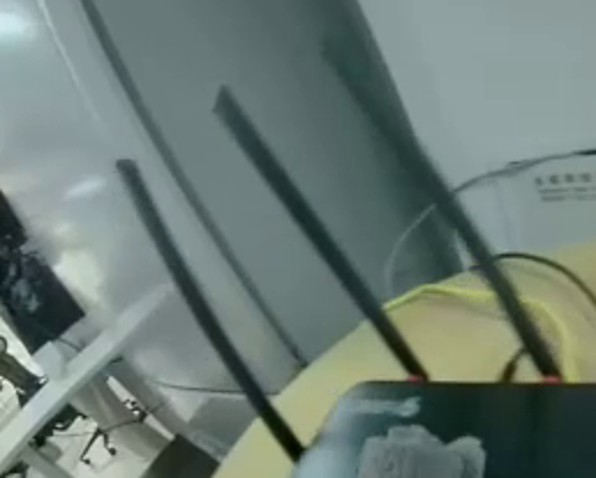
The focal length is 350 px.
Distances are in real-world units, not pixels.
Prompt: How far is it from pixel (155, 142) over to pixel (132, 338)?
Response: 41.5 cm.

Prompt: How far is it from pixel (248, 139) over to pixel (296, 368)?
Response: 32.0 cm.

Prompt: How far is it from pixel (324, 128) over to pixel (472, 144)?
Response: 24.5 cm.

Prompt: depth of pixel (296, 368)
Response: 42.8 cm.

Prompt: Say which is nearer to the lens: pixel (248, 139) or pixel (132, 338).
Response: Pixel (248, 139).

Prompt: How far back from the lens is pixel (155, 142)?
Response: 36.8 cm.

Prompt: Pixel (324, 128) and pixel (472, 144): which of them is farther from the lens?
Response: Pixel (324, 128).

